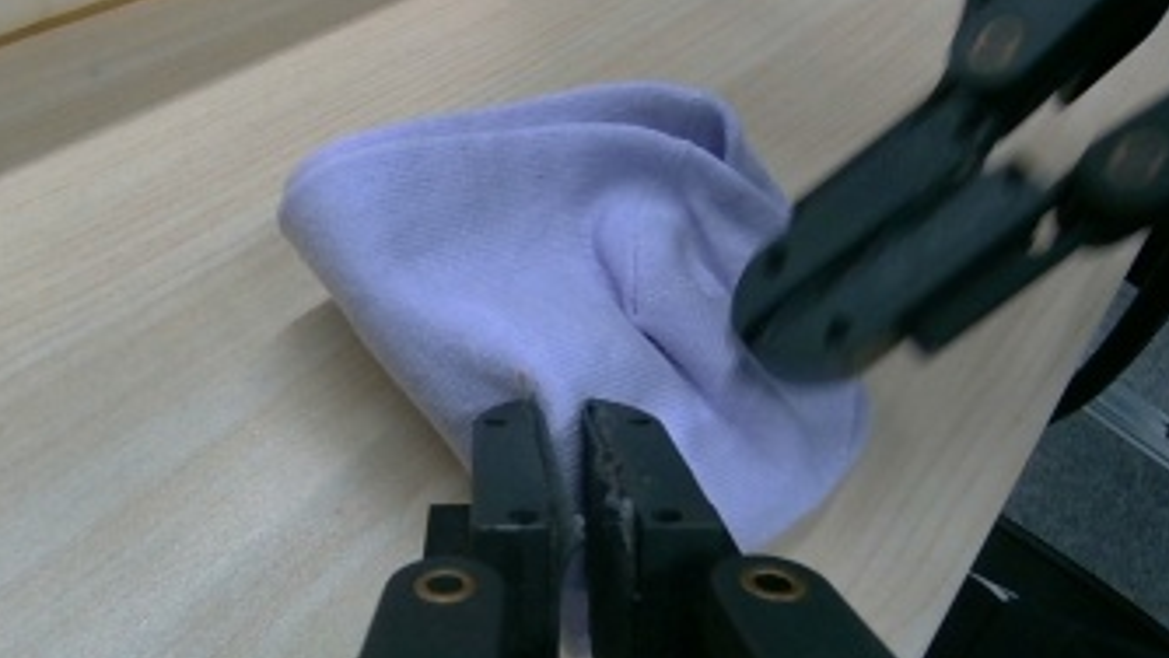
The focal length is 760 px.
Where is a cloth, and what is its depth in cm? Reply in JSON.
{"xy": [530, 236], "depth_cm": 12.2}
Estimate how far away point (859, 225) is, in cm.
9.9
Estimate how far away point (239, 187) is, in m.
0.15
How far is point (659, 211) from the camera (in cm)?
13.4
